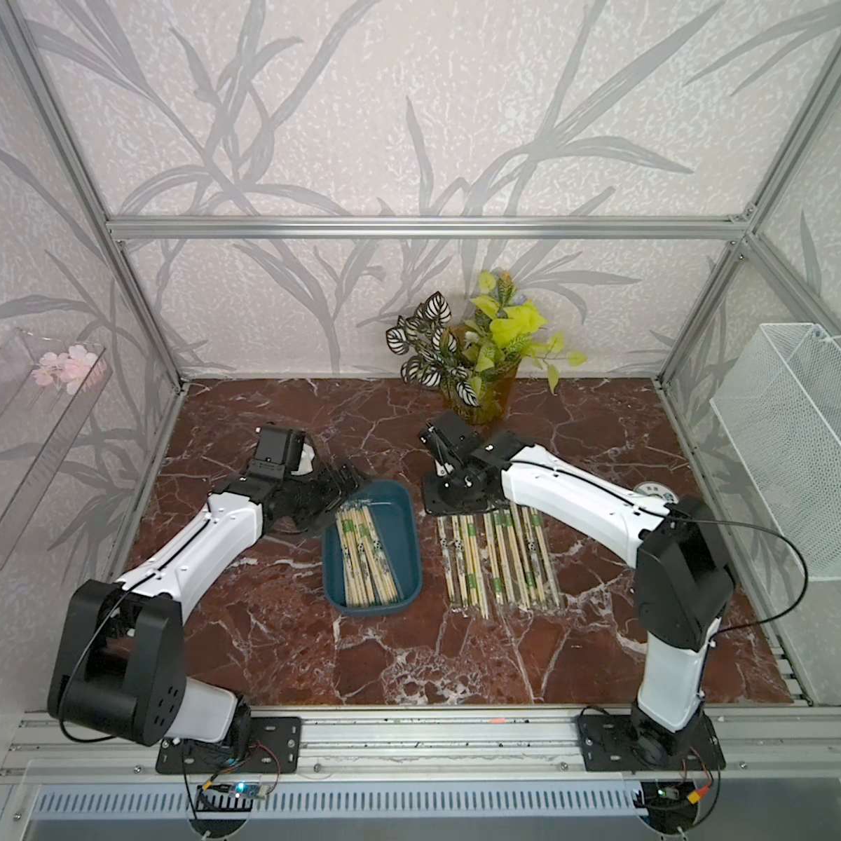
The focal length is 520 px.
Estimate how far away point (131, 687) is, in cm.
42.7
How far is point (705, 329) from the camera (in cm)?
112.4
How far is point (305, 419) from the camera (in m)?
1.150
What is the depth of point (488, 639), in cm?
85.2
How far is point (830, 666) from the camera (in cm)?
81.9
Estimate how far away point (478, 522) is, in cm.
98.5
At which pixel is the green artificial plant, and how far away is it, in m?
(498, 331), 0.979 m
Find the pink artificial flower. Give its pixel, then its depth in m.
(68, 371), 0.777 m
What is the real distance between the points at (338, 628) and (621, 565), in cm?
51.5
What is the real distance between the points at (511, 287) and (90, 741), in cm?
93.1
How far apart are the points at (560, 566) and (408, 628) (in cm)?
29.5
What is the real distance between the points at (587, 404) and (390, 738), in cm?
80.0
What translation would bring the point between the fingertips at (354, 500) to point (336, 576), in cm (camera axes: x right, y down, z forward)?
-3.4, 14.0, 3.9
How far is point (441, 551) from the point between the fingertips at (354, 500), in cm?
19.8
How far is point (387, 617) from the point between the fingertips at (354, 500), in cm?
20.6
